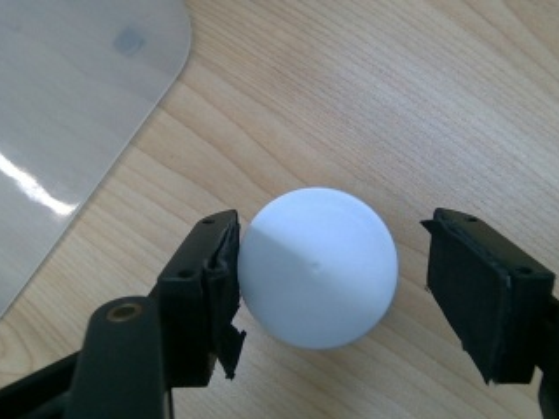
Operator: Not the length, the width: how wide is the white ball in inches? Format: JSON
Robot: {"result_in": 1.5}
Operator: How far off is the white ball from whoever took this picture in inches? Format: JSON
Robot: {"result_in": 3.7}
